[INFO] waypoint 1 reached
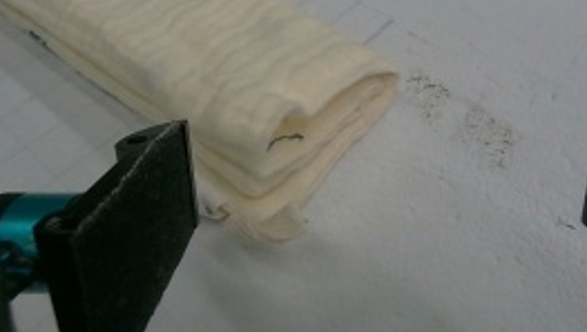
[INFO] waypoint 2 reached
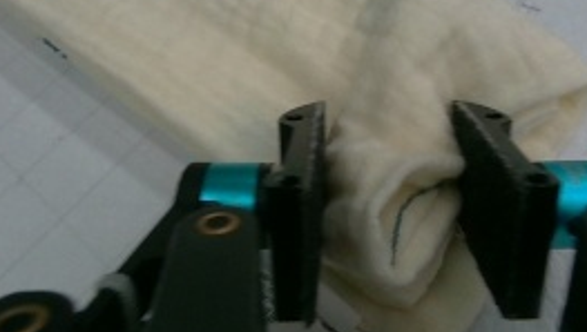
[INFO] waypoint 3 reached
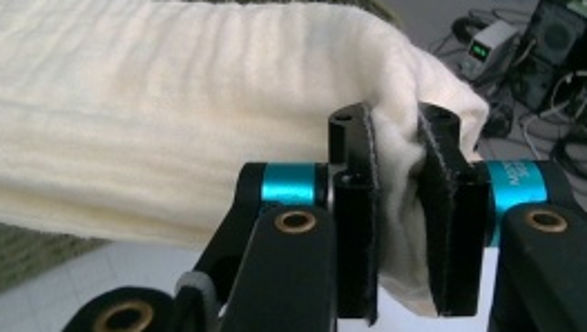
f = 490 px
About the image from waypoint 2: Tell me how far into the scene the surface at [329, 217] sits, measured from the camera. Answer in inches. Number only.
3.5
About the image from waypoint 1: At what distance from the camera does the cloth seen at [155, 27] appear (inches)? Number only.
7.0
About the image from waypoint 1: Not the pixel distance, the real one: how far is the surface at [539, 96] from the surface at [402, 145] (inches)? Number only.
2.5
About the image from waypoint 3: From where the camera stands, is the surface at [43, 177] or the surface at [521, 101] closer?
surface at [43, 177]
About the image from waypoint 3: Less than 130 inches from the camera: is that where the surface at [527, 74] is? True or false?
true
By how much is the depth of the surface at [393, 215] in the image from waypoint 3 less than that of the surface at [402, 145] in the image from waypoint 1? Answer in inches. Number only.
3.2
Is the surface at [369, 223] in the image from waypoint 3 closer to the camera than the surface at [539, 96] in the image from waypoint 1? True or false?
true
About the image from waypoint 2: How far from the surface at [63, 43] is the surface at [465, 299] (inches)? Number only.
4.8
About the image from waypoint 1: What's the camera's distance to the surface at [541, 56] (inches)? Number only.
7.7
